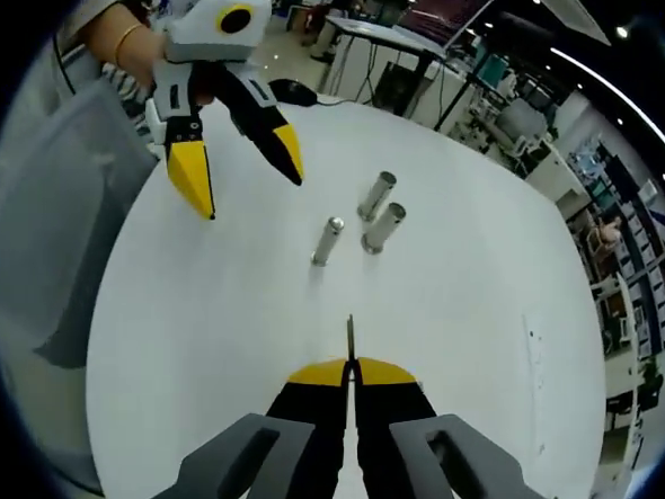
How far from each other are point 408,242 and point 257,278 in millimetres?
183

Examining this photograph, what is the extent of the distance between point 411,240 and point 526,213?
44.5cm

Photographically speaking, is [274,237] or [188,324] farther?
[274,237]

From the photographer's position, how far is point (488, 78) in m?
1.076

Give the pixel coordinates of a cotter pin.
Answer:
(349, 332)

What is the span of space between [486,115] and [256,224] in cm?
280.4

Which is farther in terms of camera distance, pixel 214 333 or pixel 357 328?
pixel 357 328

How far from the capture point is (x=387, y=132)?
416mm

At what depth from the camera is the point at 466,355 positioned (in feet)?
0.749

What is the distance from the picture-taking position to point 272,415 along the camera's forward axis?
5.8 cm

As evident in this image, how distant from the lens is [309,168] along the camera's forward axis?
306 millimetres

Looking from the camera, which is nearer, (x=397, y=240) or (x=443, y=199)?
(x=397, y=240)

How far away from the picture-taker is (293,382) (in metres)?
0.081

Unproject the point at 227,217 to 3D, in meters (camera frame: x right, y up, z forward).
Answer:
(-0.113, 0.034, 0.237)

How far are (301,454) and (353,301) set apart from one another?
19.0 centimetres

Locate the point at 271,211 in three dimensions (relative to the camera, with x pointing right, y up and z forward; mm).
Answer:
(-68, 42, 256)

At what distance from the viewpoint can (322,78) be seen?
7.323 feet

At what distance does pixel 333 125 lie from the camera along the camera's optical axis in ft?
1.237
